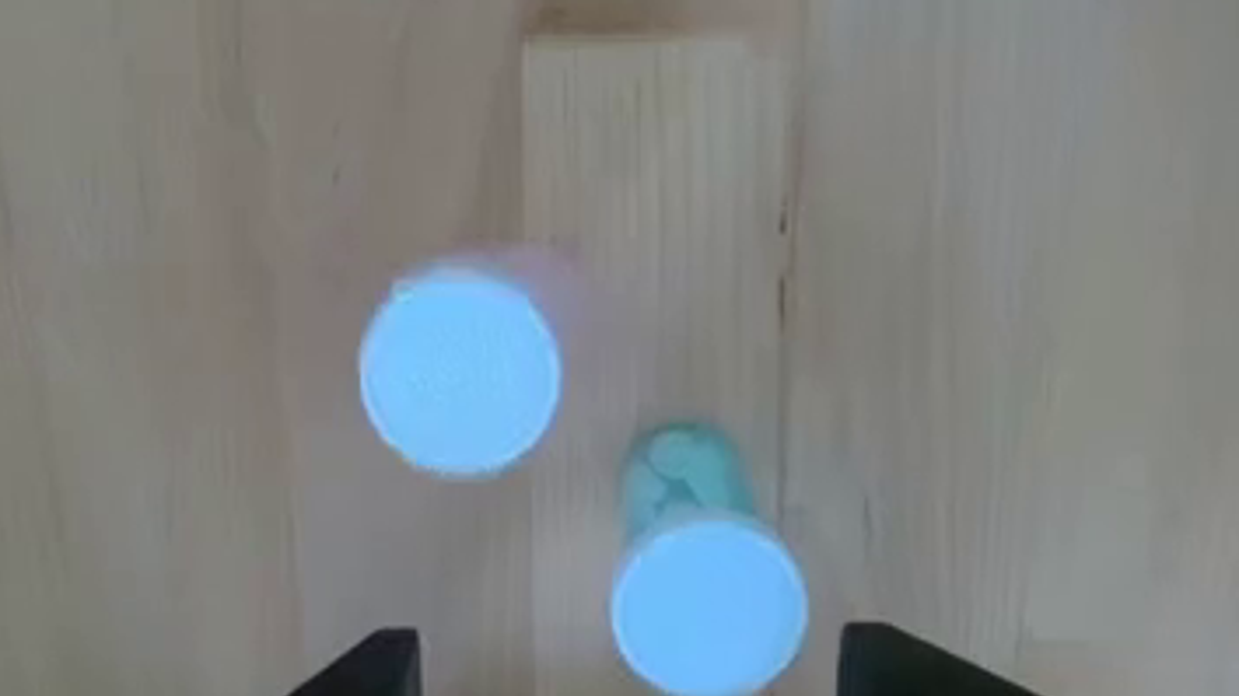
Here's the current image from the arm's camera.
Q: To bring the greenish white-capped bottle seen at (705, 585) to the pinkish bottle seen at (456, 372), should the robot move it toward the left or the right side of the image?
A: left
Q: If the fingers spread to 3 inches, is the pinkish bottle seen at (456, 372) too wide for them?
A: no
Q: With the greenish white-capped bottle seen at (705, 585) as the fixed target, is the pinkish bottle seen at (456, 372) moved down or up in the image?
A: down
